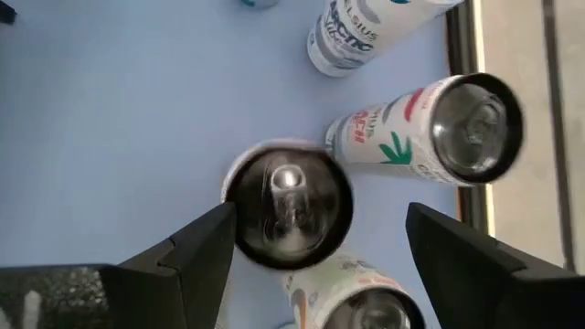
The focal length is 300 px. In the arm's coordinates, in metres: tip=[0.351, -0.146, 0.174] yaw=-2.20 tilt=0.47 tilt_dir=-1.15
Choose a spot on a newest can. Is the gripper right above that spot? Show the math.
Newest can: at (344, 296)
Going straight down, the gripper lands at: (263, 193)
Gap right in the image ≈ 0.016 m
Gap up in the image ≈ -0.038 m
Image right, in the arm's axes = (cos(yaw), sin(yaw)) = (cos(-2.20), sin(-2.20)) = (-0.589, -0.808)
Image up, in the arm's axes = (-sin(yaw), cos(yaw)) = (0.808, -0.589)
Move = gap right · image right + gap up · image up = 0.016 · (-0.589, -0.808) + (-0.038) · (0.808, -0.589) = (-0.040, 0.009) m
Target = tip + move = (0.351, -0.146) + (-0.040, 0.009) = (0.311, -0.137) m
Length of the move = √((-0.040)² + 0.009²) = 0.041 m
Lined up (within 0.02 m)? 0.041 ≥ 0.02, so no
